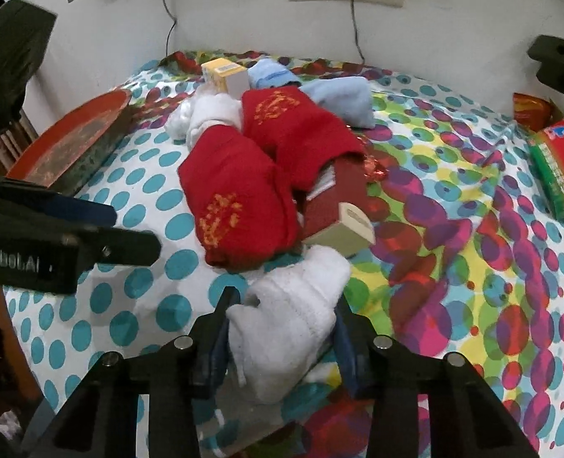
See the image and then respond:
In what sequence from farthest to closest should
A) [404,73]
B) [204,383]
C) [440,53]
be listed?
[404,73] > [440,53] > [204,383]

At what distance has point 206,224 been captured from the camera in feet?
0.454

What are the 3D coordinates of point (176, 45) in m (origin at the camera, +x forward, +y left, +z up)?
(0.403, 0.222, 0.385)

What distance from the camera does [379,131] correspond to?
0.221m

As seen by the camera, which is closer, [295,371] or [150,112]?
[295,371]

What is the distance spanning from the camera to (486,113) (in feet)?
0.788

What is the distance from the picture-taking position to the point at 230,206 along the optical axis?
0.430 feet

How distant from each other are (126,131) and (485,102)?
0.517 m

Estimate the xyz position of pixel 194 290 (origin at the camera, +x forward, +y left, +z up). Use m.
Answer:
(0.147, 0.053, -0.037)

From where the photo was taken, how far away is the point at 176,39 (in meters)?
0.390

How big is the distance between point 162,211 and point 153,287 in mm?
67

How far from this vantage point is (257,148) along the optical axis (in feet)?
0.504

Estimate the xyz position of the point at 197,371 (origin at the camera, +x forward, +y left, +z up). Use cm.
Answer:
(6.7, 2.6, -4.4)

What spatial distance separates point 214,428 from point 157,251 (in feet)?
0.329

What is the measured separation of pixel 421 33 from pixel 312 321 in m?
0.375

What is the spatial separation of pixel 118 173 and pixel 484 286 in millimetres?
341

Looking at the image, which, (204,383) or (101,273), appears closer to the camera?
(204,383)

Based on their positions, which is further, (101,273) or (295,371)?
(101,273)

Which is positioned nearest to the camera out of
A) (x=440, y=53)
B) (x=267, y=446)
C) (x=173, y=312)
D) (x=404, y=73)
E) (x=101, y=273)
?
(x=267, y=446)

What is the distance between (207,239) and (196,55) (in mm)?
448

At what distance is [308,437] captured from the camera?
0.300 ft

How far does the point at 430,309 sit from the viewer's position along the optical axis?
121 millimetres

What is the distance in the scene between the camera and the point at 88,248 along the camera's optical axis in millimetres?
84
